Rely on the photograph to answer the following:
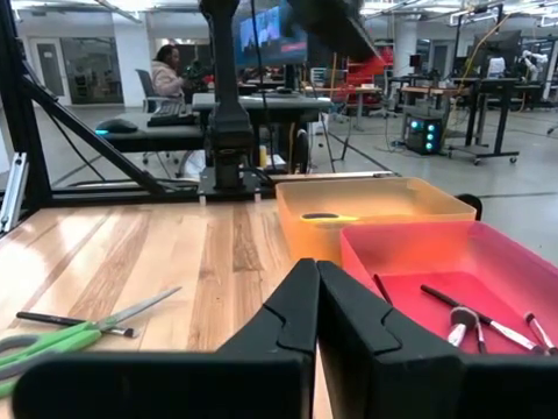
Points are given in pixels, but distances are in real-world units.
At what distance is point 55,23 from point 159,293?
520.2 centimetres

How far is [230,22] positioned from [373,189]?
0.393 m

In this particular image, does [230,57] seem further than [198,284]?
Yes

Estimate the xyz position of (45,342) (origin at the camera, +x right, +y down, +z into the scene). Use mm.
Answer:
(-214, 122, 344)

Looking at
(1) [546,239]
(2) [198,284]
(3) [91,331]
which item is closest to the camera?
(3) [91,331]

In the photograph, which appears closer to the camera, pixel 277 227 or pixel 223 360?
pixel 223 360

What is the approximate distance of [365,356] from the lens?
2.38 inches

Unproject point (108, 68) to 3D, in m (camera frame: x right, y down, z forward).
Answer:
(-2.110, -1.751, 4.656)

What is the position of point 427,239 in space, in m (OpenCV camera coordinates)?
(0.185, 0.037, 0.468)

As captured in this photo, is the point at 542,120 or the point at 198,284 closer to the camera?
the point at 198,284

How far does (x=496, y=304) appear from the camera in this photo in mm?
412

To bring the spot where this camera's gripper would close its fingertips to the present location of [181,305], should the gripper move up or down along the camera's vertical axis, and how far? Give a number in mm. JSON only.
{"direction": "down", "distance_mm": 87}

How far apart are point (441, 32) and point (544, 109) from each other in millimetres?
2211

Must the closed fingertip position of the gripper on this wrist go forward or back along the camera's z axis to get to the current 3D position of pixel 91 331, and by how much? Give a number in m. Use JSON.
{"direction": "forward", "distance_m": 0.249}

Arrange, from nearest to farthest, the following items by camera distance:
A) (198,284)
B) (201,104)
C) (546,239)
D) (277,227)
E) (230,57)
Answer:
(198,284) < (277,227) < (230,57) < (201,104) < (546,239)

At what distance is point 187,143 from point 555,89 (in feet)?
19.915

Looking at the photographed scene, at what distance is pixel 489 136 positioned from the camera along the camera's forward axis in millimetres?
4910

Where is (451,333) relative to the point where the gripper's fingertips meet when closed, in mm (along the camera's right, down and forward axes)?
(154, 100, 248)

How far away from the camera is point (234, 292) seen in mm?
442

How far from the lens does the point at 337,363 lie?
3.08 inches

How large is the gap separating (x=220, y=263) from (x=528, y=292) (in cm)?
36.2

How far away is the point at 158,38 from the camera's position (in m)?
4.685

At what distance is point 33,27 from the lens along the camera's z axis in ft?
14.287

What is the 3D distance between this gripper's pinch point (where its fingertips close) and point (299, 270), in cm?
1.6

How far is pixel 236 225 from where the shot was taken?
0.633 meters

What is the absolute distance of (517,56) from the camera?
3583 mm

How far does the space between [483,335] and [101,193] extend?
688 millimetres
